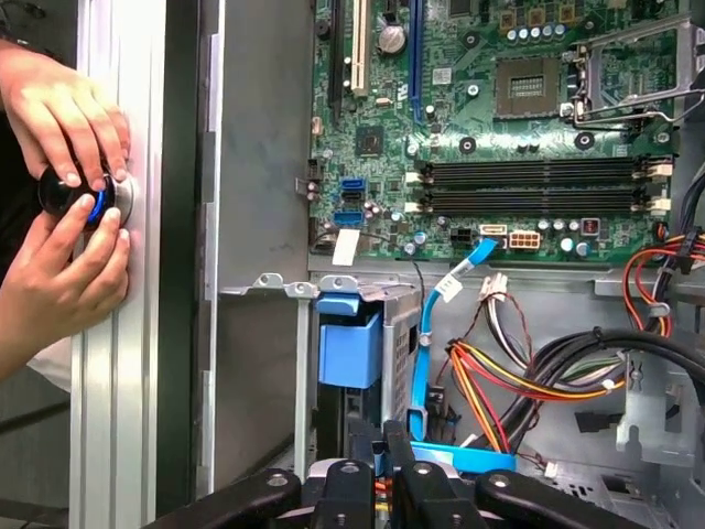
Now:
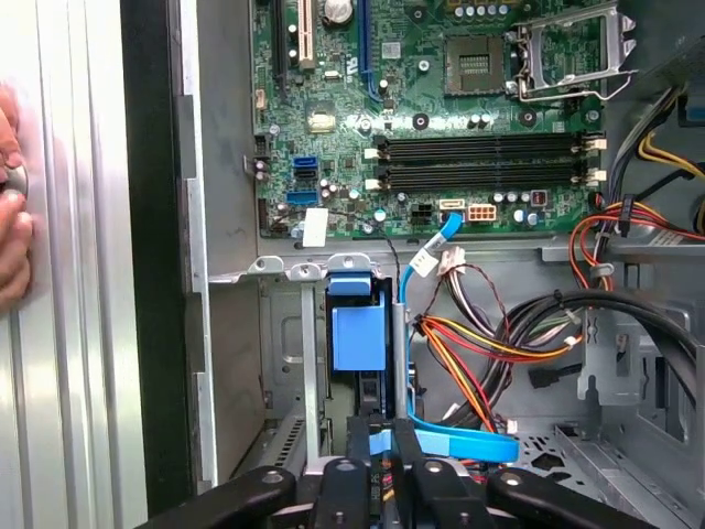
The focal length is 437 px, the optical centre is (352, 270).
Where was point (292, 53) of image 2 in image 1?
[346, 83]
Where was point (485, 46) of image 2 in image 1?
[539, 68]
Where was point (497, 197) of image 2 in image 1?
[542, 224]
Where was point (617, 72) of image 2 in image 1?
[688, 90]
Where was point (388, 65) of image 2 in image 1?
[438, 90]
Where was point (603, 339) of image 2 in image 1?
[648, 388]
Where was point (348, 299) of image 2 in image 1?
[338, 318]
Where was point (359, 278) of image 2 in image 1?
[347, 299]
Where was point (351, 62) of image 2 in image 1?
[403, 89]
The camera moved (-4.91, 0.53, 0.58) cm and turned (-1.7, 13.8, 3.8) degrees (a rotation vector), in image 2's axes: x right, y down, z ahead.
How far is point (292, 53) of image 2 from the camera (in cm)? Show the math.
Match in image 1: (346, 83)
Lens distortion: small
With the camera's turn undone = (346, 83) rotated by (1.7, -13.8, -3.8) degrees = (224, 65)
Disparity in x = 224 - 292 = -68 px
Pixels from centre = 224 - 352 = -128 px
Depth = (focal length * move right - pixels from centre * move ahead) / disparity = (437 * (-4.91) - (-128) * 0.58) / (-68) = (-2145.67 - (-74.24)) / (-68) = -2071.43 / (-68) = 30.5 cm
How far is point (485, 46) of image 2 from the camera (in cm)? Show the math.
Match in image 1: (539, 68)
Lens distortion: small
With the camera's turn undone = (539, 68) rotated by (1.7, -13.8, -3.8) degrees = (413, 58)
Disparity in x = 413 - 485 = -72 px
Pixels from centre = 413 - 352 = 61 px
Depth = (focal length * move right - pixels from centre * move ahead) / disparity = (437 * (-4.91) - 61 * 0.58) / (-72) = (-2145.67 - 35.38) / (-72) = -2181.05 / (-72) = 30.3 cm
